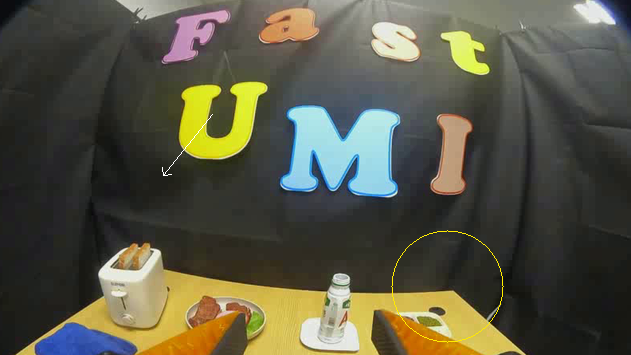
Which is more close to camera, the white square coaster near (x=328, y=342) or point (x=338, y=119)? The white square coaster near (x=328, y=342) is closer.
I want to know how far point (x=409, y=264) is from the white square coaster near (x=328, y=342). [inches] It comes to 16.5 in.
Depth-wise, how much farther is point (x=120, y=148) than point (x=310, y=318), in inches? Estimated 8.3 in.
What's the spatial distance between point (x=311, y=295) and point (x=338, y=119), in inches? It's about 25.1 in.
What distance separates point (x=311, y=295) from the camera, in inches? I'd say 29.5 in.
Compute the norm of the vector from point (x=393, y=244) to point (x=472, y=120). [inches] Roughly 21.9 in in a straight line.
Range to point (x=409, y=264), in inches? Looks like 30.4 in.
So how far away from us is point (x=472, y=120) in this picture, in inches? About 29.9 in from the camera.
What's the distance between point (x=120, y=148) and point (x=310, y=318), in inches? Best guess: 37.8 in.
